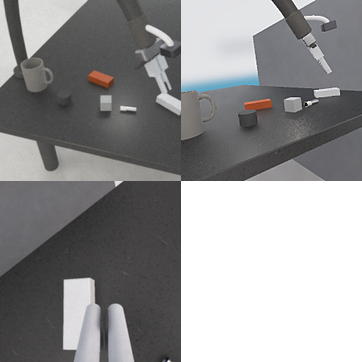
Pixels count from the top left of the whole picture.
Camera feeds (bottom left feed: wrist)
The block near (75, 308) is at a depth of 8.2 in.
In camera coordinates, the spot at pixel (180, 219) has a depth of 8.6 in.
The z-distance from the camera to the spot at pixel (95, 278) is 9.3 in.
The Euclidean distance from the spot at pixel (173, 201) to the block near (75, 308) measures 7.7 in.
